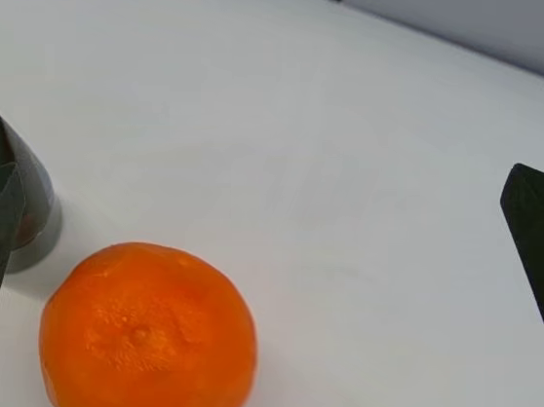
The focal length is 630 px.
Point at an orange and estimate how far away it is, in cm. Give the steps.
Position in the image: (146, 320)
Edges: (39, 351), (255, 351)
Size in the image = 255 − 39 = 216 px
Actual size ≈ 7.0 cm
Distance from the camera = focal length × actual size / size in the image = 630 × 7.0 / 216 = 20.4 cm
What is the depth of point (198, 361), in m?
0.194
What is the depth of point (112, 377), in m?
0.192
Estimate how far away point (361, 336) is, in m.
0.270
